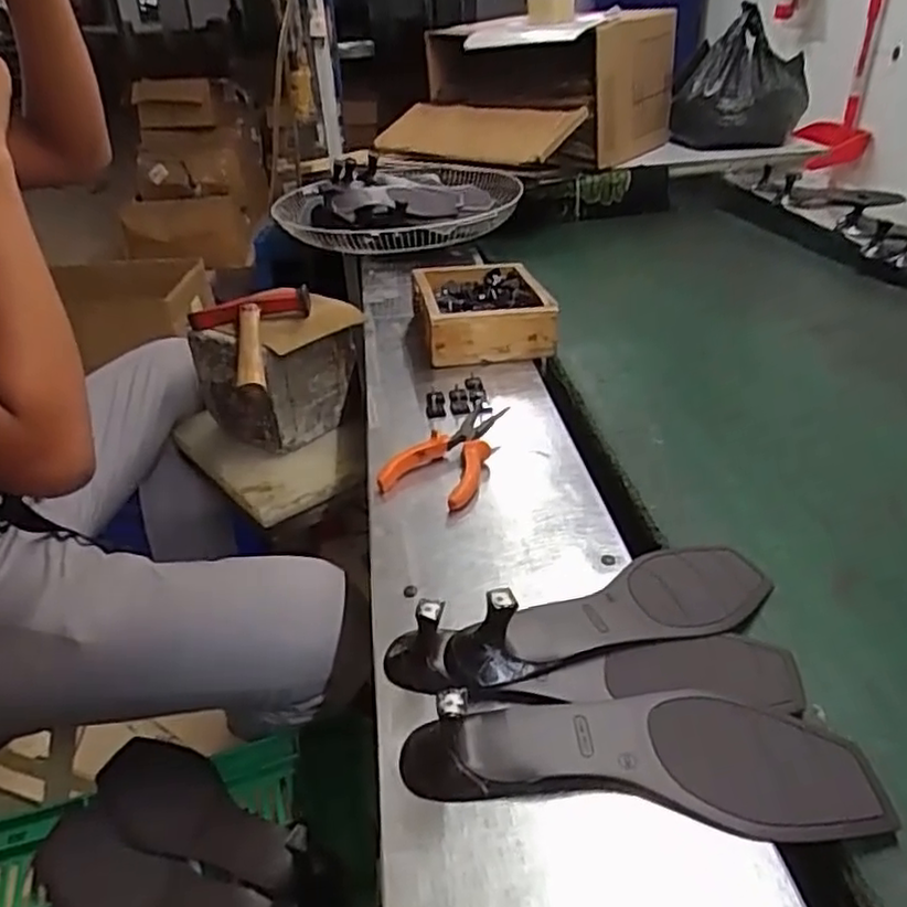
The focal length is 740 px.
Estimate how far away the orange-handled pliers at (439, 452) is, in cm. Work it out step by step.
Edge pixels: (379, 493), (509, 408)
Actual size across the view: about 14.4 cm
Size in the image = sqrt((509 - 379)^2 + (493 - 408)^2) = 155 px
Depth = focal length * actual size / size in the image = 740 * 14.4 / 155 = 68.7 cm
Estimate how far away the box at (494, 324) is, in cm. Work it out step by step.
Edge pixels: (415, 313), (559, 313)
Actual size across the view: about 18.0 cm
Size in the image = 559 - 415 = 144 px
Depth = focal length * actual size / size in the image = 740 * 18.0 / 144 = 92.5 cm
